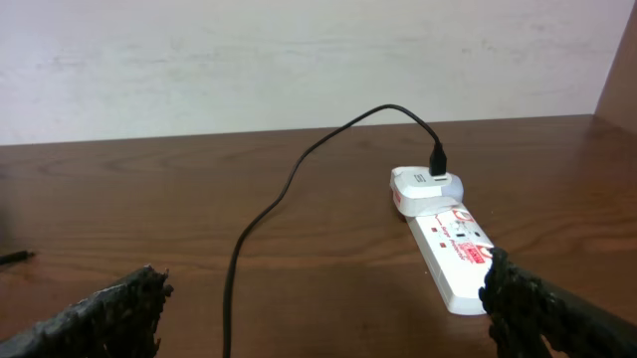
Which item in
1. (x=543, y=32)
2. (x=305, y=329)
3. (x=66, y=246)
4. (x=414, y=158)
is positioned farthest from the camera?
(x=543, y=32)

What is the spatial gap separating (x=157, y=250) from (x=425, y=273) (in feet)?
0.930

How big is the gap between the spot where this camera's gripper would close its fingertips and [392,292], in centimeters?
22.0

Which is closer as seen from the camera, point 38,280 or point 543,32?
point 38,280

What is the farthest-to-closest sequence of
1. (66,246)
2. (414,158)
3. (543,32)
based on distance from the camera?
(543,32), (414,158), (66,246)

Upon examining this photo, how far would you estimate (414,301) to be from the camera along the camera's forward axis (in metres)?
0.281

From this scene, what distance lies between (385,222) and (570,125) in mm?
451

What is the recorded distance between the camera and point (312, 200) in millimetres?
421

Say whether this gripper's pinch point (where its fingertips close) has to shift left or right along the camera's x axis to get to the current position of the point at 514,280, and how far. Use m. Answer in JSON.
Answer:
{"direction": "right", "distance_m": 0.051}

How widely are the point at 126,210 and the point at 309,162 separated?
26.1cm

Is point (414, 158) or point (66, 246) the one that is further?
point (414, 158)

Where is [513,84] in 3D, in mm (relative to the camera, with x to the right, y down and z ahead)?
(370, -174, 599)

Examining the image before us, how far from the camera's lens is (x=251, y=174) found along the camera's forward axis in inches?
19.12

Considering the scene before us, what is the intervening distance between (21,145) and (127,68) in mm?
292

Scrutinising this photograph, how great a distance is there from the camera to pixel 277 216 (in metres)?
0.396

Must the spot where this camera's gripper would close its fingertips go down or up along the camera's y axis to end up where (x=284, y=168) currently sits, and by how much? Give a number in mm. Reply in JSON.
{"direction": "up", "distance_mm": 48}

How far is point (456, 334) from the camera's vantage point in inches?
9.98

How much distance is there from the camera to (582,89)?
0.608m

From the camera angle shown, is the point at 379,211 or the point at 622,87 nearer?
the point at 379,211

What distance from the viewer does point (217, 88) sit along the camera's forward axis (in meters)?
0.580

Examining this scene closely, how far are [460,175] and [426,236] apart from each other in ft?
0.556

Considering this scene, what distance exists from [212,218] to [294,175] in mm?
134

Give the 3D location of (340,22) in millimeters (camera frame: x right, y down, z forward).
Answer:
(43, -259, 537)

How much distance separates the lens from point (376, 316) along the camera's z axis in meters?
0.271

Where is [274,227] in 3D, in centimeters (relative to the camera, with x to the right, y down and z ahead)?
(-4.8, 5.8, 37.8)

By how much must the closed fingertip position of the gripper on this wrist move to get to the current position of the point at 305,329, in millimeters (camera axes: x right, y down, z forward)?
(-8, 91, 170)

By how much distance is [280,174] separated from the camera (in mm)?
481
